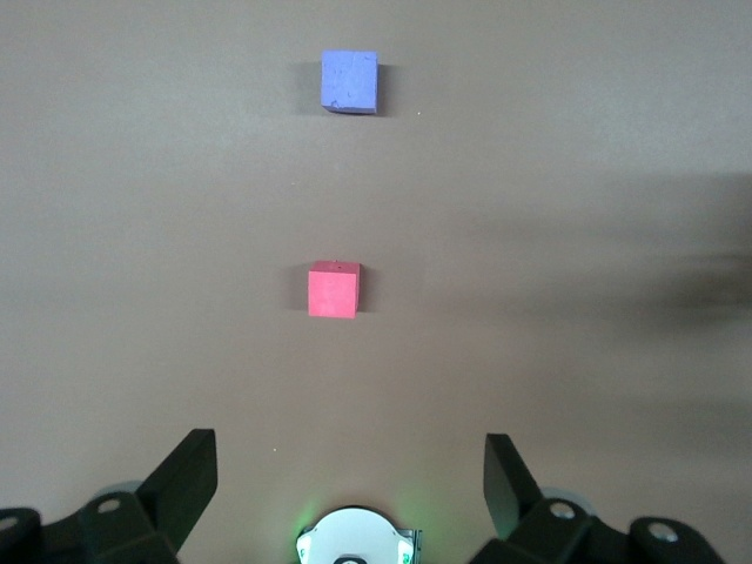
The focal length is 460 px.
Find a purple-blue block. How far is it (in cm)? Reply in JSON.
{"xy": [348, 71], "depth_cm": 50.4}
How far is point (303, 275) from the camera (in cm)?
62.9
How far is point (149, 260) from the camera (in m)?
0.629
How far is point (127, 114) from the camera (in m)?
0.578
